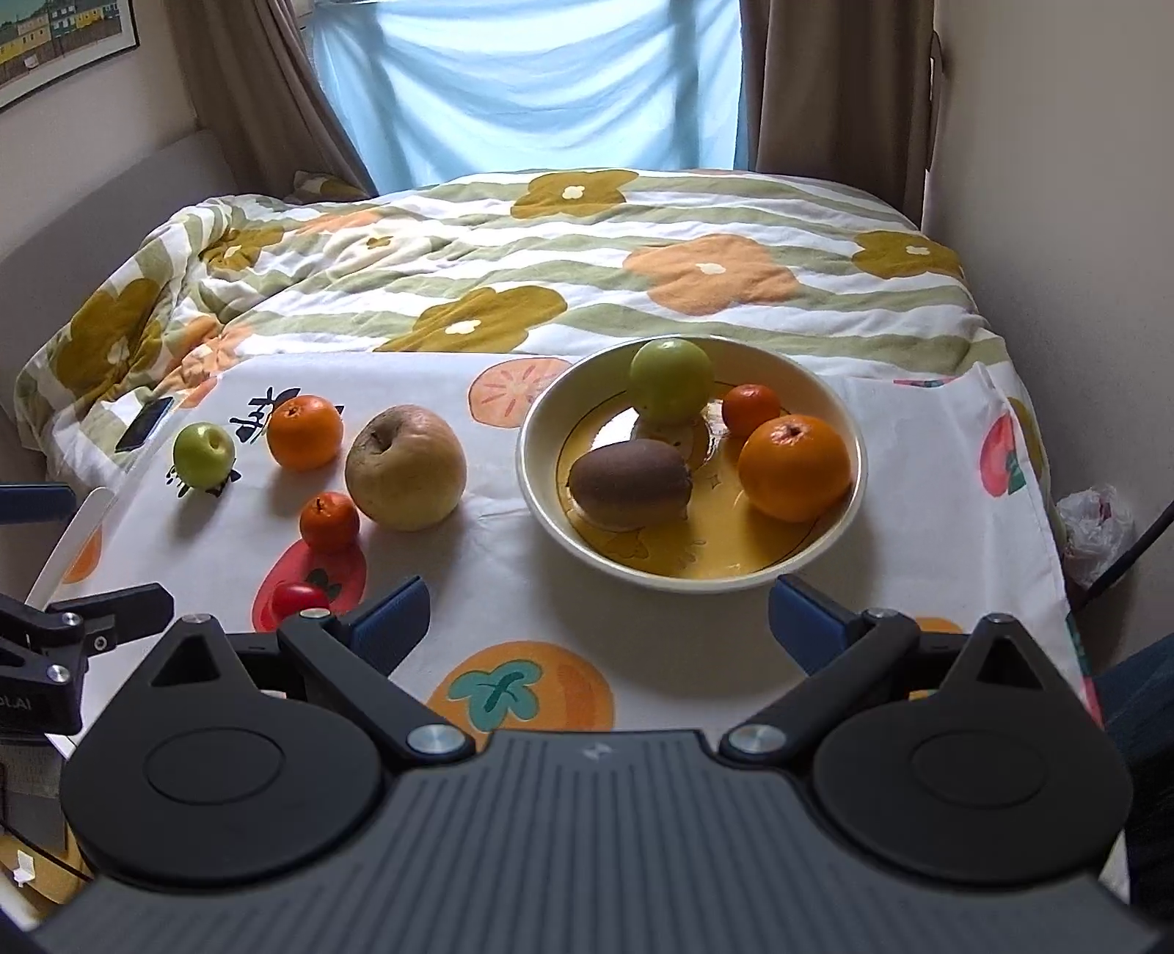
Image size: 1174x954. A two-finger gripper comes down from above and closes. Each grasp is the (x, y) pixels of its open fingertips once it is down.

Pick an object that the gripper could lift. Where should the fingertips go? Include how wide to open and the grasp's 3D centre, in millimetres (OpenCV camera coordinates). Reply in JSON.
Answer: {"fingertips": [[270, 467], [351, 418]], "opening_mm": 73, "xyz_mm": [-207, -6, 362]}

